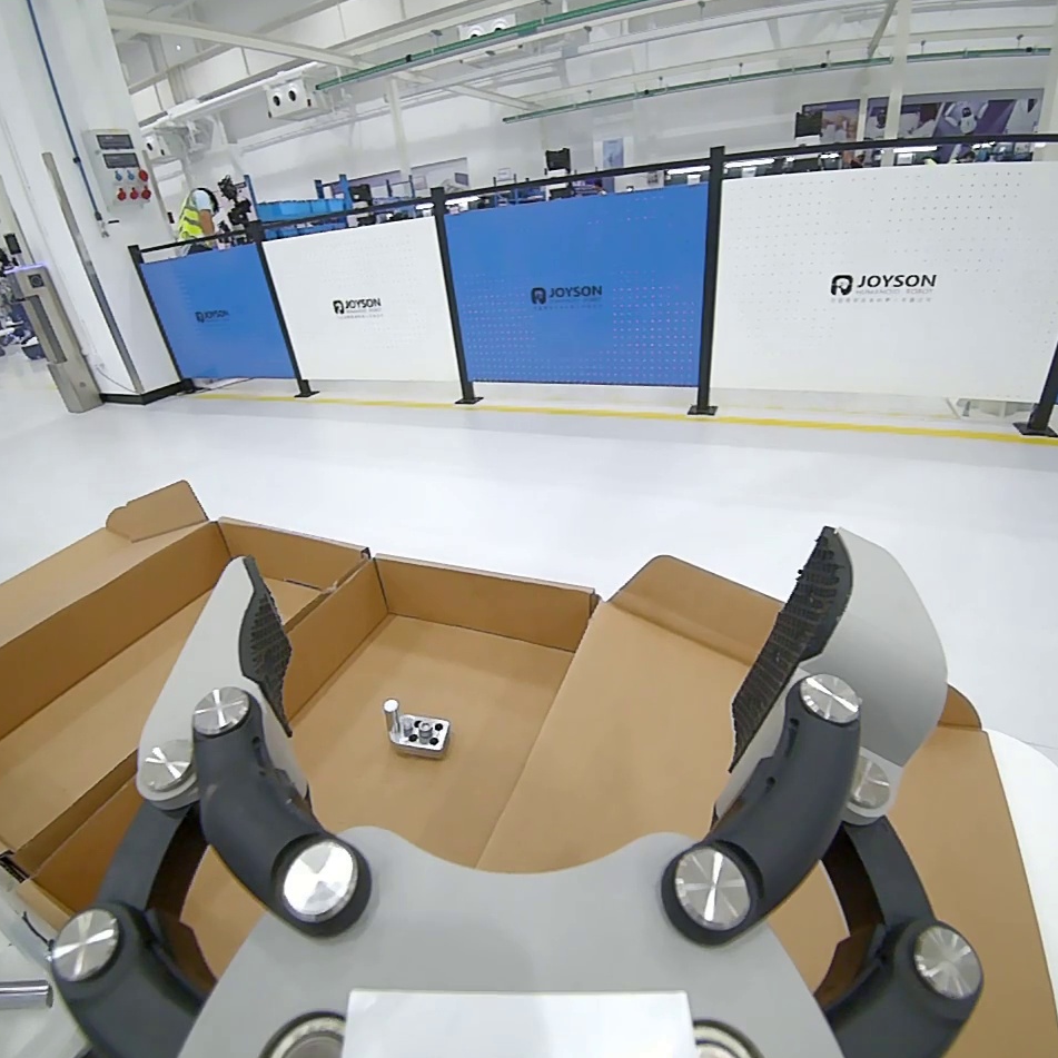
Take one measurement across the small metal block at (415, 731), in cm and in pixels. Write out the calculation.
Actual size: about 4.7 cm
Opposite edges: (386, 721), (449, 744)
Size in the image = sqrt((449 - 386)^2 + (744 - 721)^2) = 67 px
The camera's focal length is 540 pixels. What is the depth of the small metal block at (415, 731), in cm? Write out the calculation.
Depth = focal length * actual size / size in the image = 540 * 4.7 / 67 = 37.9 cm
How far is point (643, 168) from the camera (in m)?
2.099
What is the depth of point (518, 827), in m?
0.264
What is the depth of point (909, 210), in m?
1.758
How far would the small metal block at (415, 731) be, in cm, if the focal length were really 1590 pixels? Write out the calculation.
Depth = focal length * actual size / size in the image = 1590 * 4.7 / 67 = 111.5 cm
